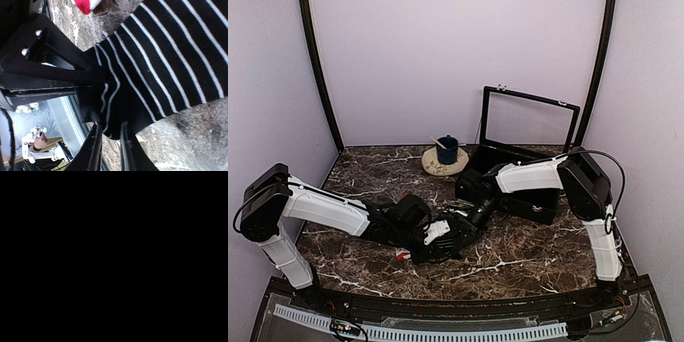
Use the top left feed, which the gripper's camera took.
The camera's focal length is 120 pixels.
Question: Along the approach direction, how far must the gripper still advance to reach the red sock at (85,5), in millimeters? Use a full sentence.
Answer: Counting only the direction the gripper points, the red sock at (85,5) is ahead of the jaw tips by 75 mm.

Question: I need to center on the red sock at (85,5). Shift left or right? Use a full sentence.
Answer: The side of the gripper that the red sock at (85,5) is on is the left.

